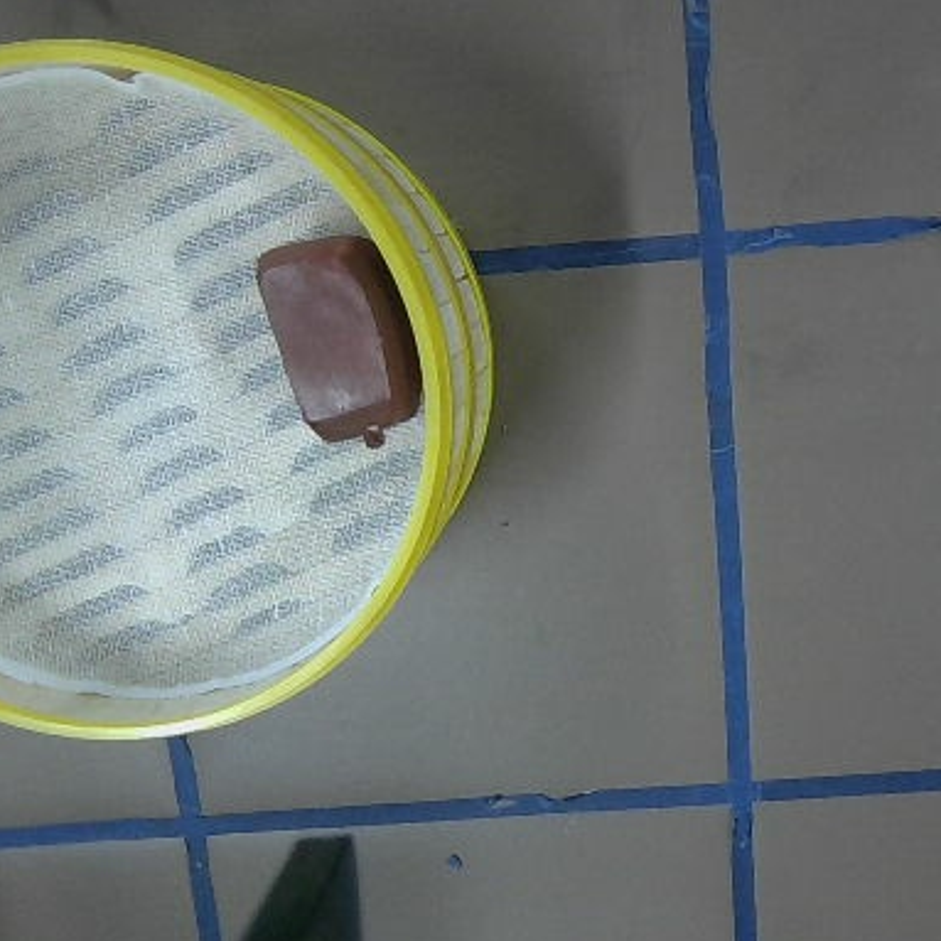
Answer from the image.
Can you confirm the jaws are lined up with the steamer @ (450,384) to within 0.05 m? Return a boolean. False
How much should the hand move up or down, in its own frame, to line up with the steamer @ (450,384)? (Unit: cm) Up: 5.4 cm.
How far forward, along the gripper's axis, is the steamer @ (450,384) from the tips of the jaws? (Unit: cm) 21.1 cm.
